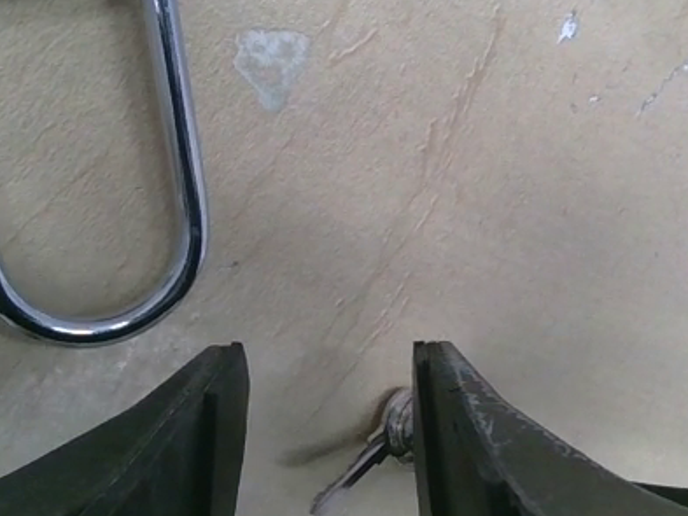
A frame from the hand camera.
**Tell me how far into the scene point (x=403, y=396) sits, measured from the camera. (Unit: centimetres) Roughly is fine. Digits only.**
20

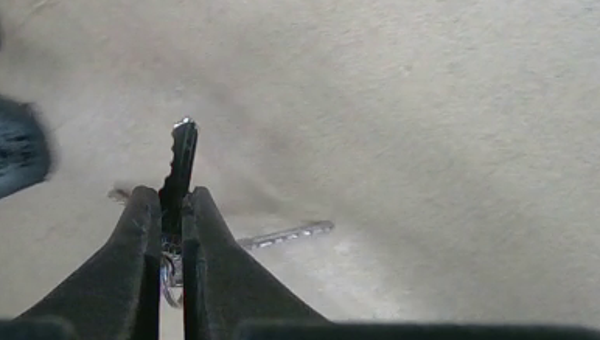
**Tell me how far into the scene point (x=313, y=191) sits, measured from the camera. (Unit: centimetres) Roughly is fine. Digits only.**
19

